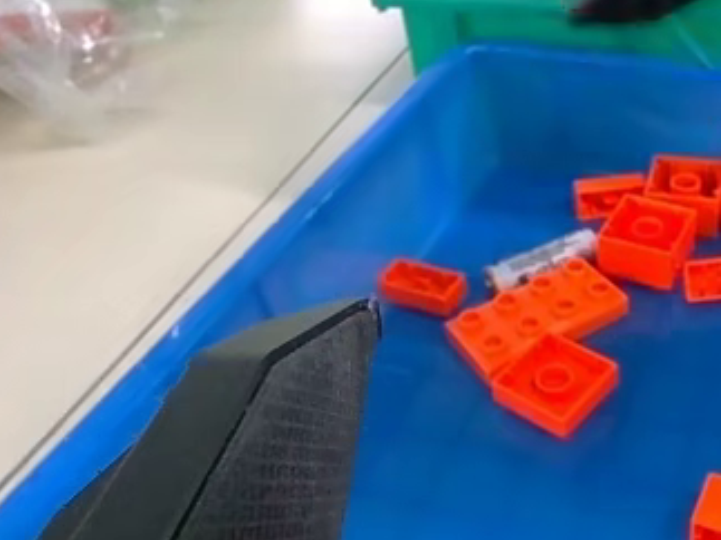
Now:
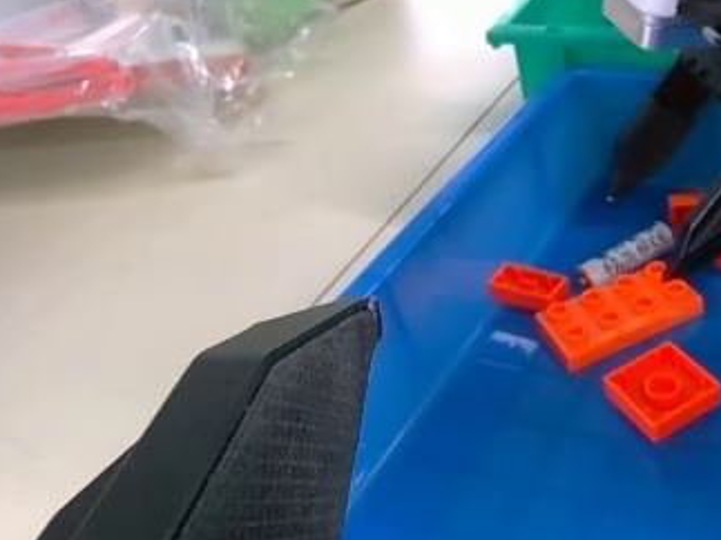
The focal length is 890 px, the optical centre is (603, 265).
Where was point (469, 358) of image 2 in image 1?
hidden
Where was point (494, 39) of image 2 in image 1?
[379, 1]
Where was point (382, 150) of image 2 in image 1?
[261, 124]
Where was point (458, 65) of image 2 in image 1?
[343, 31]
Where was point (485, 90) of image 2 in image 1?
[373, 59]
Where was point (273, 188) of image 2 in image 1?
[136, 164]
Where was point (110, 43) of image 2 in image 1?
out of view
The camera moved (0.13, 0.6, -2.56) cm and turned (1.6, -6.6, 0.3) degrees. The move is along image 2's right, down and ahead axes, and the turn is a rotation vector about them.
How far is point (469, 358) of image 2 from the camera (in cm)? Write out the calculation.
Match in image 1: hidden, so can't triangulate
Estimated depth ≈ 33.9 cm
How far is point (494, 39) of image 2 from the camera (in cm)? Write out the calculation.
Match in image 1: (379, 1)
Lens distortion: small
With the camera's turn undone = (379, 1) rotated by (-1.6, 6.6, -0.3) degrees = (485, 34)
Parallax in x = 485 - 494 = -9 px, too small to triangulate
Estimated depth ≈ 44.7 cm
